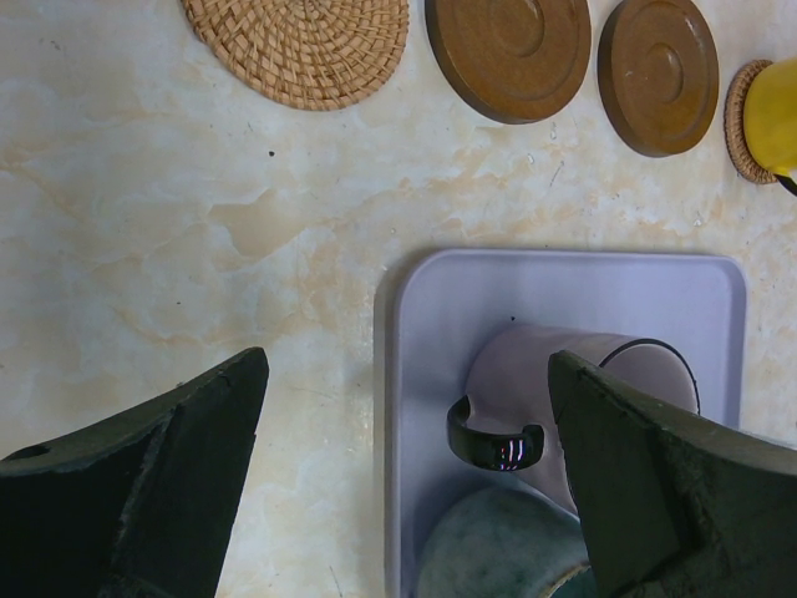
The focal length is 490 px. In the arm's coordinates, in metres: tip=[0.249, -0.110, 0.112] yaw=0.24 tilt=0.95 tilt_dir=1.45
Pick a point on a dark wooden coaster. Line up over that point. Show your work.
Dark wooden coaster: at (513, 56)
Where the gripper would land: (320, 337)
Gap right in the picture ≈ 0.106 m
Gap up in the picture ≈ 0.154 m
Picture right, in the arm's axes = (cos(yaw), sin(yaw)) = (cos(0.24), sin(0.24)) = (0.971, 0.238)
Picture up, in the arm's axes = (-sin(yaw), cos(yaw)) = (-0.238, 0.971)
Move = gap right × picture right + gap up × picture up = 0.106 × (0.971, 0.238) + 0.154 × (-0.238, 0.971) = (0.066, 0.175) m
Goal = tip + move = (0.249, -0.110) + (0.066, 0.175) = (0.315, 0.065) m
Length of the move = √(0.066² + 0.175²) = 0.187 m
Lined up already (within 0.02 m)? 0.187 ≥ 0.02, so no
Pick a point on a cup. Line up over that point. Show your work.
Cup: at (507, 398)
Where the gripper would land: (320, 337)
Gap right in the picture ≈ 0.080 m
Gap up in the picture ≈ -0.029 m
Picture right, in the arm's axes = (cos(yaw), sin(yaw)) = (cos(0.24), sin(0.24)) = (0.971, 0.238)
Picture up, in the arm's axes = (-sin(yaw), cos(yaw)) = (-0.238, 0.971)
Move = gap right × picture right + gap up × picture up = 0.080 × (0.971, 0.238) + (-0.029) × (-0.238, 0.971) = (0.085, -0.009) m
Goal = tip + move = (0.249, -0.110) + (0.085, -0.009) = (0.334, -0.119) m
Length of the move = √(0.085² + (-0.009)²) = 0.085 m
Lined up already (within 0.02 m)? 0.085 ≥ 0.02, so no
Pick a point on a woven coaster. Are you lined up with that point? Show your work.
Woven coaster: at (314, 55)
Where the gripper would land: (320, 337)
Gap right in the picture ≈ -0.007 m
Gap up in the picture ≈ 0.131 m
Picture right, in the arm's axes = (cos(yaw), sin(yaw)) = (cos(0.24), sin(0.24)) = (0.971, 0.238)
Picture up, in the arm's axes = (-sin(yaw), cos(yaw)) = (-0.238, 0.971)
Move = gap right × picture right + gap up × picture up = -0.007 × (0.971, 0.238) + 0.131 × (-0.238, 0.971) = (-0.038, 0.126) m
Goal = tip + move = (0.249, -0.110) + (-0.038, 0.126) = (0.211, 0.016) m
Length of the move = √((-0.038)² + 0.126²) = 0.132 m
Lined up (within 0.02 m)? 0.132 ≥ 0.02, so no
